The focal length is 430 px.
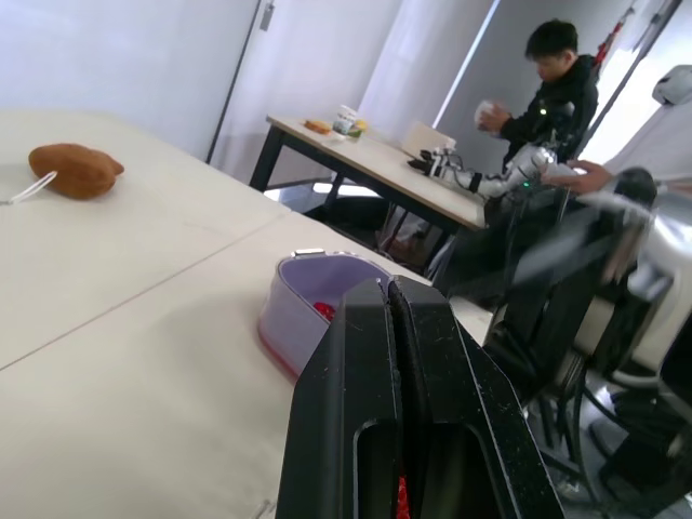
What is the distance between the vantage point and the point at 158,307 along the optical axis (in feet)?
1.195

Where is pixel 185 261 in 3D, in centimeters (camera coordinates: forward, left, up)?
(44.6, 16.9, 0.0)

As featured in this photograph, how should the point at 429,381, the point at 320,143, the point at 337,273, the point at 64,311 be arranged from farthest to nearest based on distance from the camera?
the point at 320,143
the point at 337,273
the point at 64,311
the point at 429,381

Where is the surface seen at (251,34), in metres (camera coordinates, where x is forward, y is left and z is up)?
(1.218, 0.275, 0.656)

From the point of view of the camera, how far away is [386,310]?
7.5 cm

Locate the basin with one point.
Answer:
(282, 314)

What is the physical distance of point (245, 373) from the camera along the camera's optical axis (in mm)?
335

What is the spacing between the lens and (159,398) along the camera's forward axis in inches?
11.09

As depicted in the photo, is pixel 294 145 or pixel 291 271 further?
pixel 294 145

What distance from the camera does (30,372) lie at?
0.859 ft

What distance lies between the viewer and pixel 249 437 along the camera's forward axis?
0.919 feet

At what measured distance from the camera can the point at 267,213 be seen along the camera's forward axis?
675mm

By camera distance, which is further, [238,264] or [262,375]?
[238,264]

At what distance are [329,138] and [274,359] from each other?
3.971 ft

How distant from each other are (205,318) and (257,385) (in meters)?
0.087

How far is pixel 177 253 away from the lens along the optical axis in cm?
45.3

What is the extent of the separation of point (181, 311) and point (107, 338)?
69 mm

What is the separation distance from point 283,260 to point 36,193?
0.293 meters
